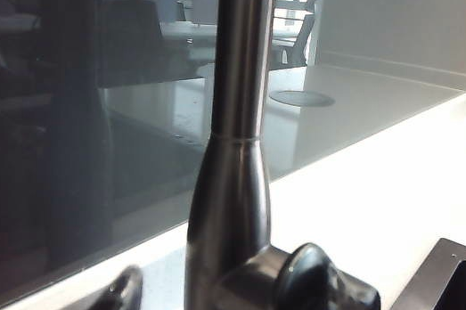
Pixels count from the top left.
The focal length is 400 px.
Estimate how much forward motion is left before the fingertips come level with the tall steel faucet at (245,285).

51 millimeters

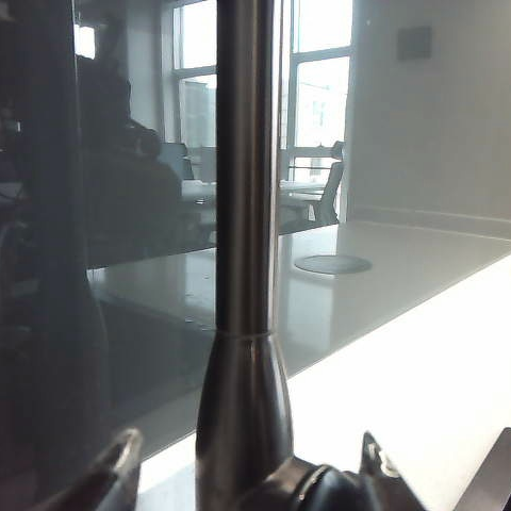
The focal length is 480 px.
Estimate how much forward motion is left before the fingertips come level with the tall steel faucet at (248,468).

55 millimeters

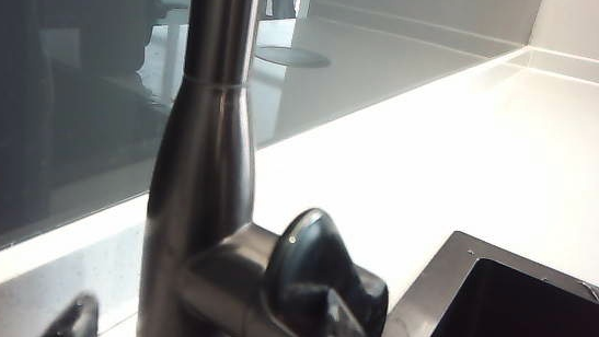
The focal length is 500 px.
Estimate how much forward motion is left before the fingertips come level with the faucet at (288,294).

26 millimeters

